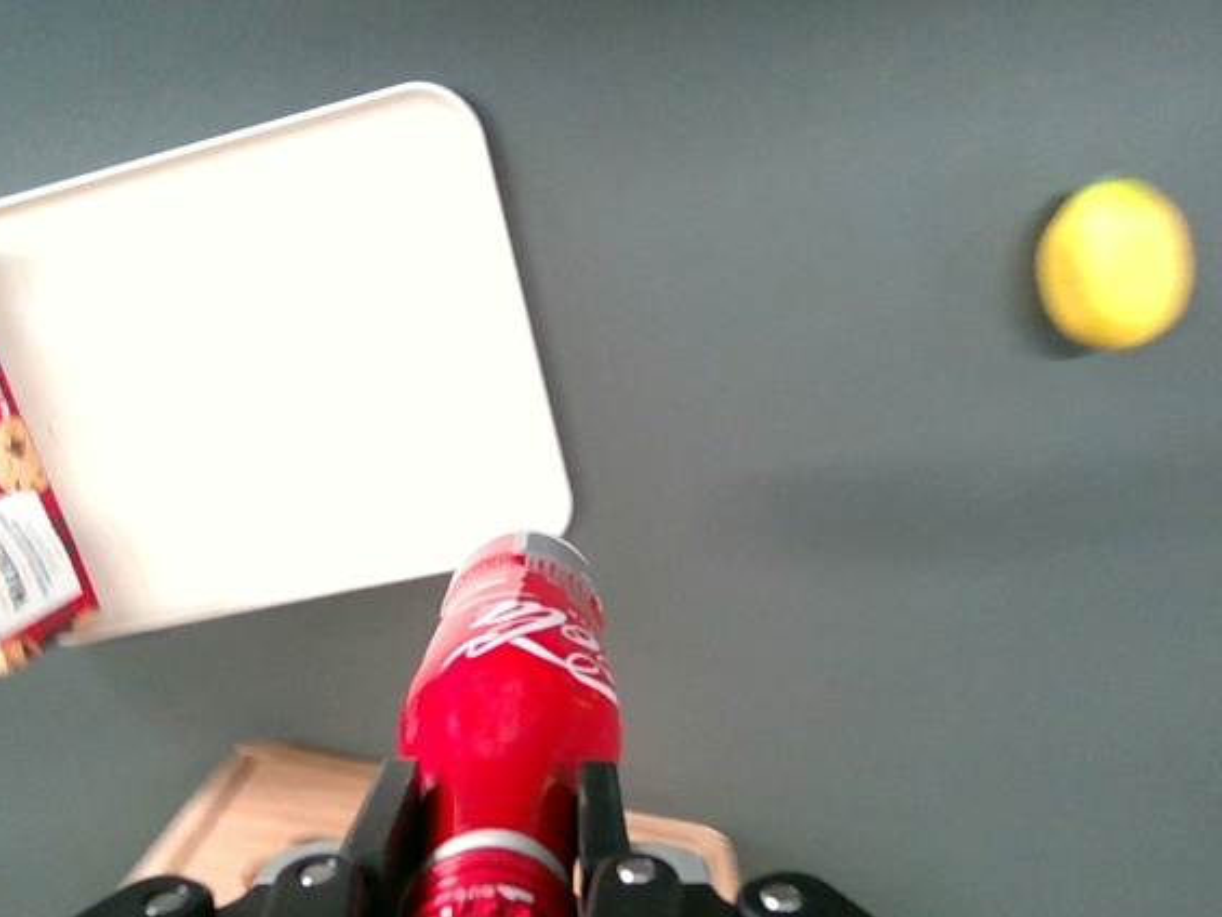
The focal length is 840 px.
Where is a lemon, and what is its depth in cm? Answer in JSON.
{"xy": [1114, 258], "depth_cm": 39.4}
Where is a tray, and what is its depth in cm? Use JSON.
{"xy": [262, 336], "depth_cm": 46.8}
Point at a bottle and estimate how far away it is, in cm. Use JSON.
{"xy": [513, 697], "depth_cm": 16.2}
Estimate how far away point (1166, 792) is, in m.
0.53
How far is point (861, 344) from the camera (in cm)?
45.1
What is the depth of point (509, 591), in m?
0.20
